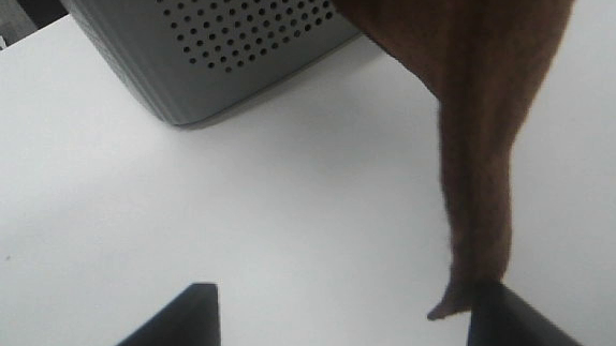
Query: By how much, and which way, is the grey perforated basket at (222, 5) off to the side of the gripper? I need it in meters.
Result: left 0.06 meters
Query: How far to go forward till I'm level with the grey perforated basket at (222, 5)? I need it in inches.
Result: 9 inches
